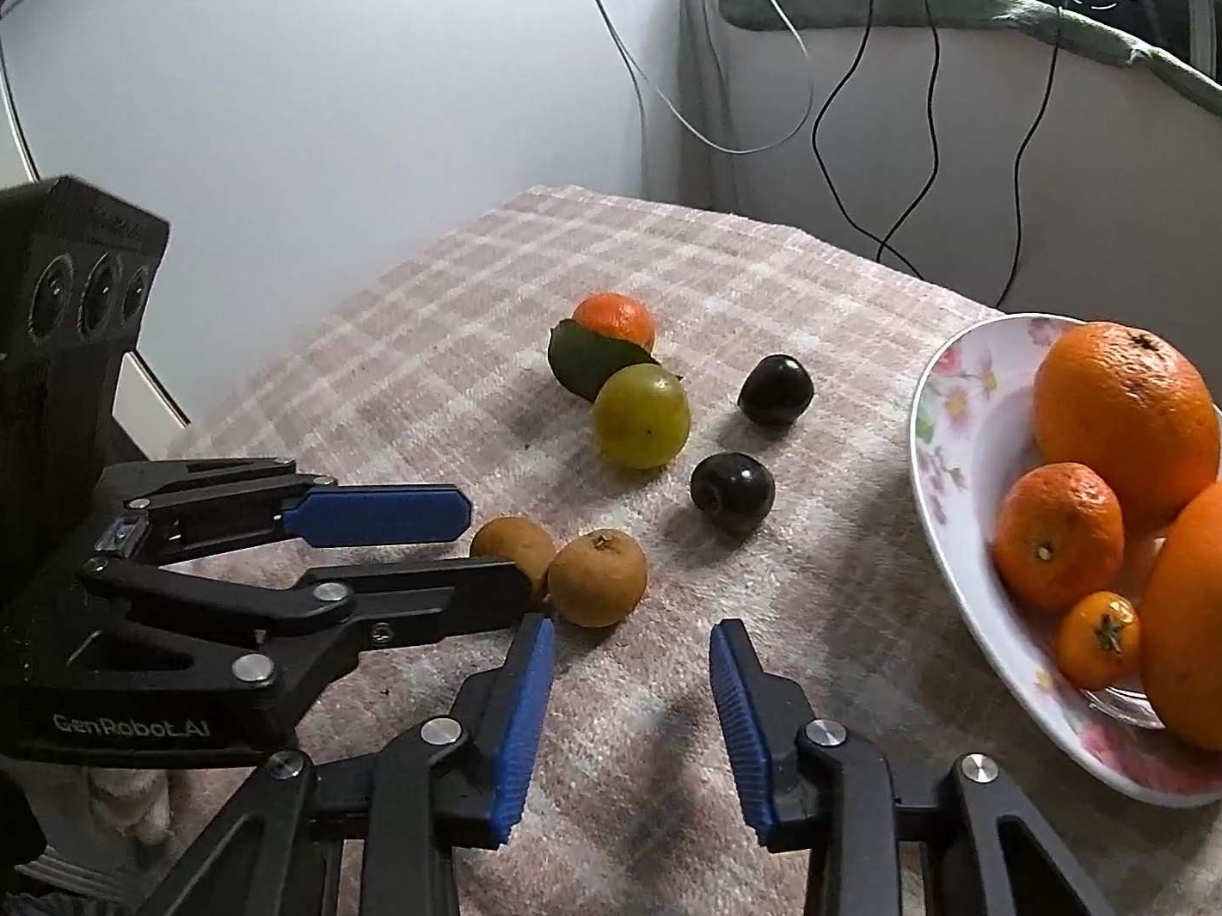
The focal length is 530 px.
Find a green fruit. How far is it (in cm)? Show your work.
Pixel: (639, 406)
Edges: (632, 365), (649, 468)
Size in pixels = sqrt((649 - 632)^2 + (468 - 365)^2) = 104 px
Physical size ≈ 3.4 cm
Depth = focal length * physical size / size in pixels = 530 * 3.4 / 104 = 17.3 cm
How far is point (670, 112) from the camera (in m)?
0.49
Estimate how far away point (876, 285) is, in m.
0.23
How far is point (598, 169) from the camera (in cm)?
47.1
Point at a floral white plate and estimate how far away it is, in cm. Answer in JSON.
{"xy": [968, 418], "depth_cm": 14.3}
